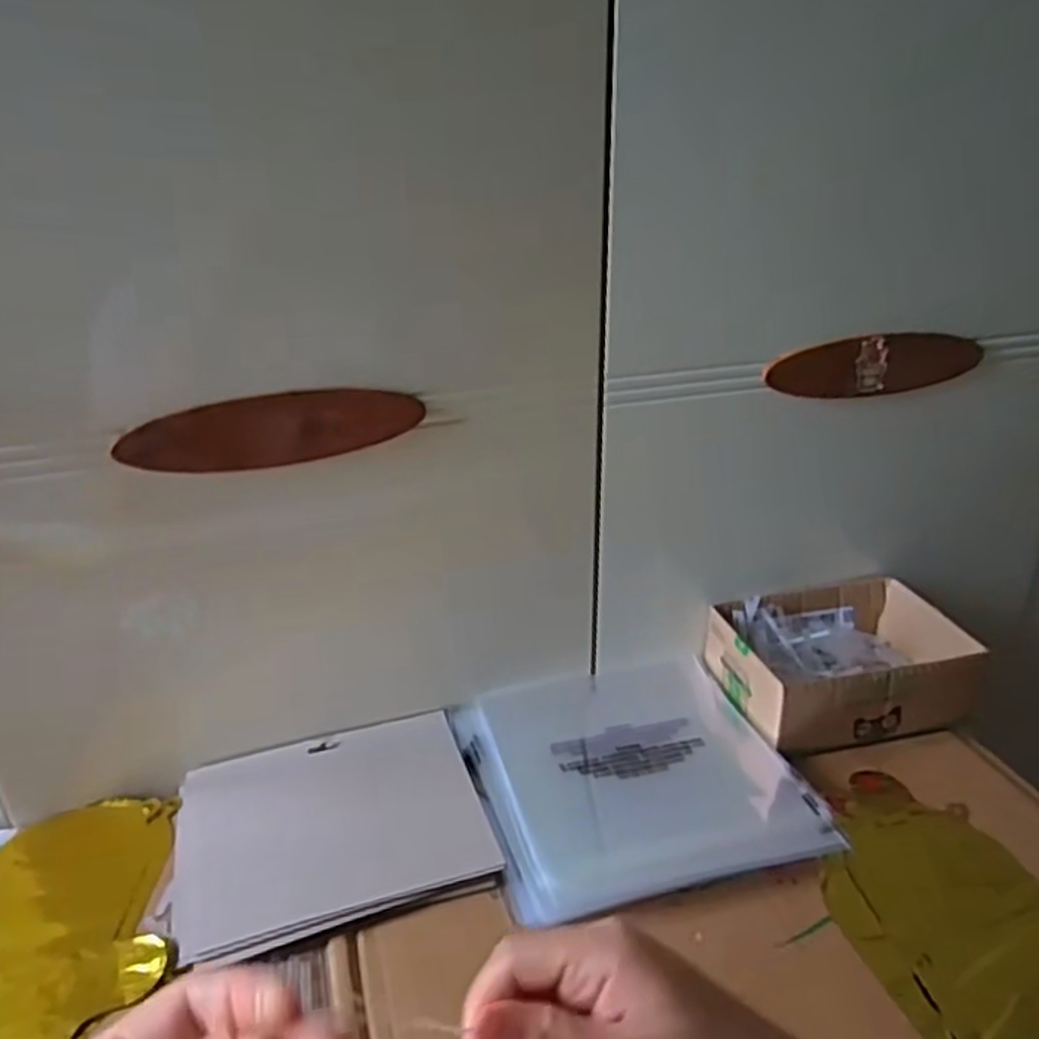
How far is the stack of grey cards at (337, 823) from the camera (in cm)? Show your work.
Opposite edges: (169, 902), (480, 797)
True size ≈ 22.9 cm
Apparent size = √((480 − 169)² + (902 − 797)²) = 328 px
Focal length ≈ 840 px
Depth = focal length × true size / apparent size = 840 × 22.9 / 328 = 58.6 cm
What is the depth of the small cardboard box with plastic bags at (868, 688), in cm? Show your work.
Opposite edges: (721, 689), (982, 644)
True size ≈ 22.1 cm
Apparent size = √((982 − 721)² + (689 − 644)²) = 265 px
Depth = focal length × true size / apparent size = 840 × 22.1 / 265 = 70.1 cm
